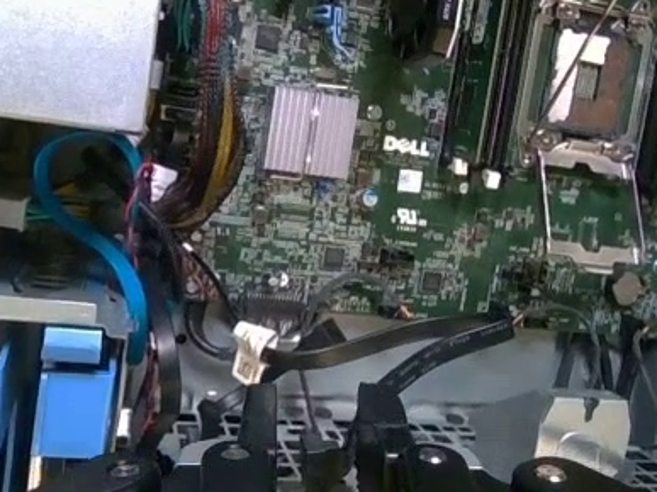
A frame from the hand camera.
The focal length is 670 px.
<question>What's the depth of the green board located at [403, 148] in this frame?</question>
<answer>It's roughly 35.6 cm from the lens.</answer>
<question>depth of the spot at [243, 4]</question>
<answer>Roughly 31.6 cm.</answer>
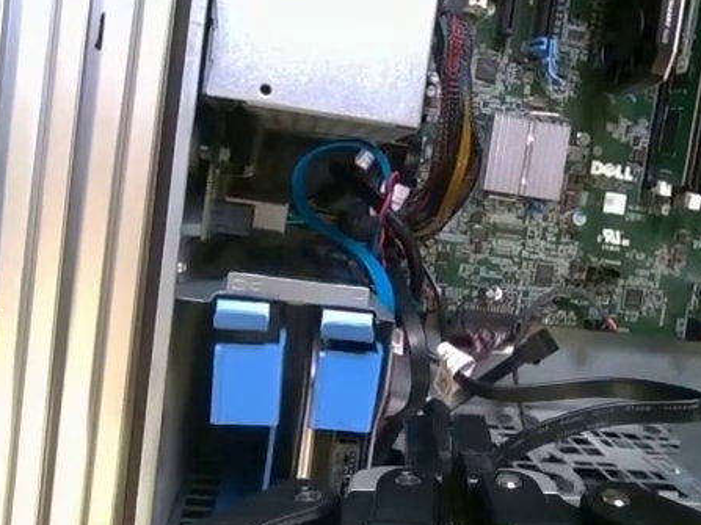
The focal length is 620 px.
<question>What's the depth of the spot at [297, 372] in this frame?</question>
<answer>It's roughly 21.1 cm from the lens.</answer>
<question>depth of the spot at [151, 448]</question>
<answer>Roughly 18.9 cm.</answer>
